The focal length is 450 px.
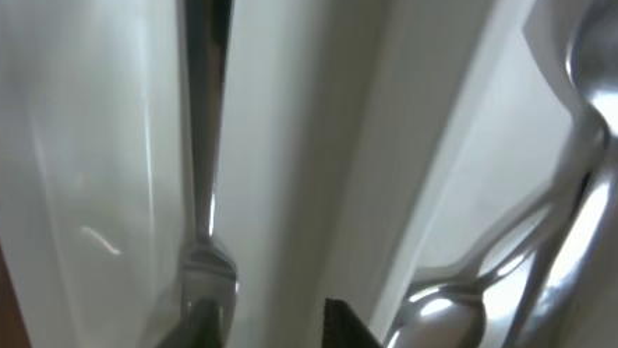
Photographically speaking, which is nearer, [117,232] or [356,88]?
[356,88]

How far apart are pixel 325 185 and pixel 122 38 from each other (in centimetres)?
8.5

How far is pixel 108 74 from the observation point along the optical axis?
13.5 centimetres

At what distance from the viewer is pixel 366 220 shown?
17.3cm

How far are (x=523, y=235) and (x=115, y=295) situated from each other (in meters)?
0.16

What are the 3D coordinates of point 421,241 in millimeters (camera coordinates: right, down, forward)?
(43, 25, 179)

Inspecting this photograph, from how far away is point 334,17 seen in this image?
0.435 feet

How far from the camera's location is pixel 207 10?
134mm

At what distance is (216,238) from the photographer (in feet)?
0.62

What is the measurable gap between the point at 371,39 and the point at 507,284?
0.366 feet

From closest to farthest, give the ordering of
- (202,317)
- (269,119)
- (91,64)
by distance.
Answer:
(202,317)
(91,64)
(269,119)

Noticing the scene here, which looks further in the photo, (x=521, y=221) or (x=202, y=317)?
(x=521, y=221)

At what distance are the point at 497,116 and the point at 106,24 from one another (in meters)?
0.12

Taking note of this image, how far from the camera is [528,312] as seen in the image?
0.19 m

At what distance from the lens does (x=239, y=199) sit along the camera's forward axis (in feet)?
0.57

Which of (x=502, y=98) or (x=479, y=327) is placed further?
(x=479, y=327)

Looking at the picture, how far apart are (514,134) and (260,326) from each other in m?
0.14

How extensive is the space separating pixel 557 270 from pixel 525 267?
0.034ft

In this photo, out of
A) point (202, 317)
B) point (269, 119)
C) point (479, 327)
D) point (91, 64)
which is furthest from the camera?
point (479, 327)

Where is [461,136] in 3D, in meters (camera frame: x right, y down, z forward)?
(0.049, -0.013, 0.152)

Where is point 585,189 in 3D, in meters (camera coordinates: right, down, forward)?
(0.089, 0.005, 0.156)

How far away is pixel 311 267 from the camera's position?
19.0cm

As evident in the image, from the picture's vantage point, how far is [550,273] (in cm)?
17.6
